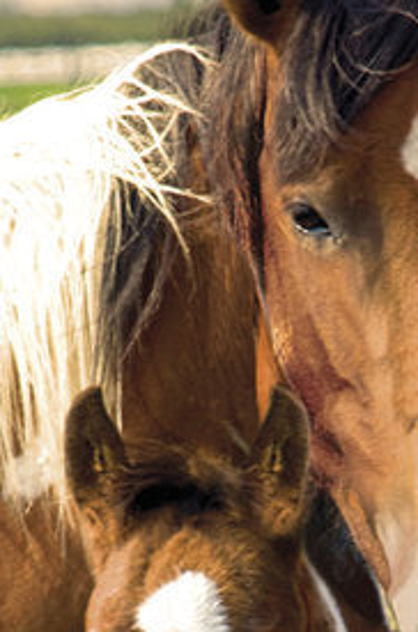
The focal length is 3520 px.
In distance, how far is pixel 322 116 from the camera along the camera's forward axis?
15.4 feet

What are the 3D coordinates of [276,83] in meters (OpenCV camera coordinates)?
(0.09, -0.32, 4.93)

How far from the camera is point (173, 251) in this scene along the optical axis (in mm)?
5339

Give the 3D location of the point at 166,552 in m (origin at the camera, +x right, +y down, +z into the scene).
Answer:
(-0.06, 0.32, 4.75)

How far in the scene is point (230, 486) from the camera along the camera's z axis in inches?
194

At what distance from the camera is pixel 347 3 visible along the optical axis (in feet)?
16.0

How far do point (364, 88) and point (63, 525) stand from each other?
892 mm

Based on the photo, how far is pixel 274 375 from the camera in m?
5.16

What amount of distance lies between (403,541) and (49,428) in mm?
842

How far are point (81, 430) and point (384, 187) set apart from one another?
59 cm

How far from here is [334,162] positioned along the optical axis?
4710 mm

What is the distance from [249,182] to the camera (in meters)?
5.04

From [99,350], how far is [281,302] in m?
0.43

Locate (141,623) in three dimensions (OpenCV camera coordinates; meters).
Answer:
(-0.09, 0.41, 4.64)

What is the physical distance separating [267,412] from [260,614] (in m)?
0.34

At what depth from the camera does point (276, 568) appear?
4.86 m

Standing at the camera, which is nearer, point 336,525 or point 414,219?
point 414,219

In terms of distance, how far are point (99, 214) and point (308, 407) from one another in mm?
511

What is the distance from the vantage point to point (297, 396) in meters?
4.96

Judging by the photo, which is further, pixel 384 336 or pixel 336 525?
pixel 336 525
